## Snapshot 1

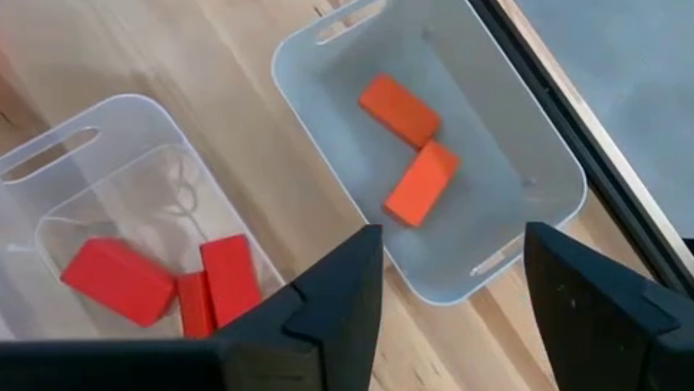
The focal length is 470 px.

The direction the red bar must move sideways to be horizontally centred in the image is right.
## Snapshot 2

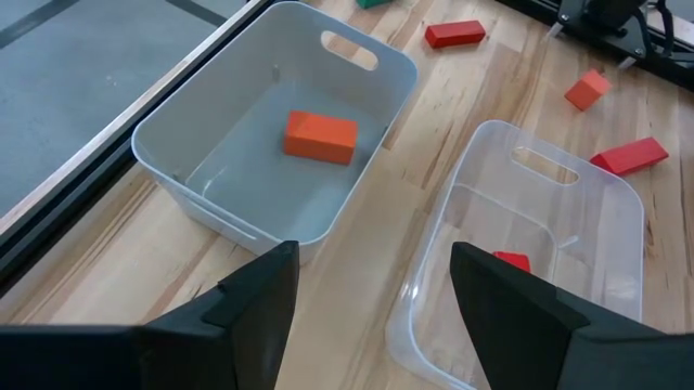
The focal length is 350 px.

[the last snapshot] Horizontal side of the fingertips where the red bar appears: right
